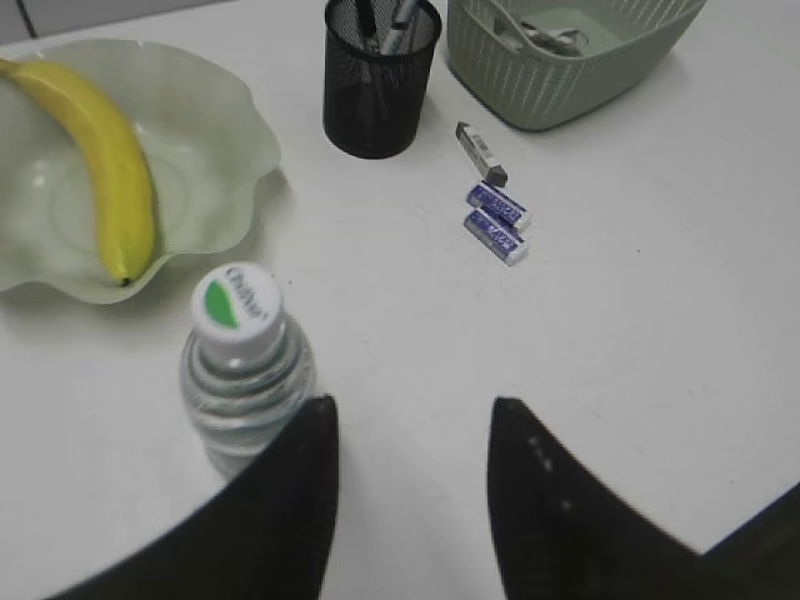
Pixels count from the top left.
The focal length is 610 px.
Straight-line range from the fingertips to the eraser at pixel 501,240: 334 mm.
To line up with the bottle, the gripper must shift left.
Along where the gripper points, the separation between its tips and the bottle is 106 mm.
